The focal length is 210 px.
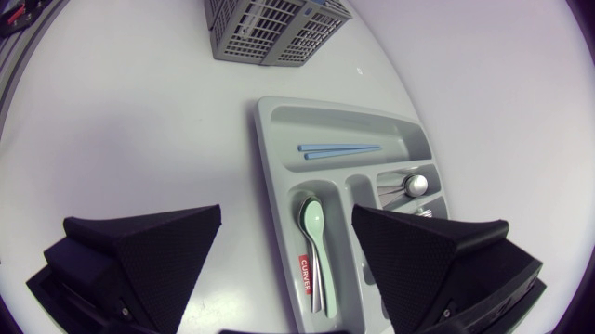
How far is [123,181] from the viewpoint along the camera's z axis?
138mm

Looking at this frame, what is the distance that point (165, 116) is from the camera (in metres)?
0.178

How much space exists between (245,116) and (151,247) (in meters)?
0.196

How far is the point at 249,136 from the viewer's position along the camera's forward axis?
8.69 inches

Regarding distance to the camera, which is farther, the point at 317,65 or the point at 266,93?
the point at 317,65

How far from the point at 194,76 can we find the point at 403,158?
1.284ft

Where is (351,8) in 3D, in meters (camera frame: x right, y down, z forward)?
(0.258, -0.607, 0.685)

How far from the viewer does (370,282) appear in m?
0.187

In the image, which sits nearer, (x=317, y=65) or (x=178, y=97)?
(x=178, y=97)

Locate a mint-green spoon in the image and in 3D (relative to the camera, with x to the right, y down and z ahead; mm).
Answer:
(313, 233), at (25, 78, 202)

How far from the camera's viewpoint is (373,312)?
0.169 metres

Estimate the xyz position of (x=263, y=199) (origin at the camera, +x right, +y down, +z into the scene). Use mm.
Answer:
(-25, 43, 203)

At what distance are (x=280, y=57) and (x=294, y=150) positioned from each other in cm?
13.2

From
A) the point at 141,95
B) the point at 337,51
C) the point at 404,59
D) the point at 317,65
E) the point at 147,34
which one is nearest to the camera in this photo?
the point at 141,95

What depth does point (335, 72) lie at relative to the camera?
36.8 centimetres

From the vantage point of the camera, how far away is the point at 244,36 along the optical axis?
0.683 feet

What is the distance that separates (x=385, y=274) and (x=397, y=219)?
0.078 feet

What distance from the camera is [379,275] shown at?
0.070 metres
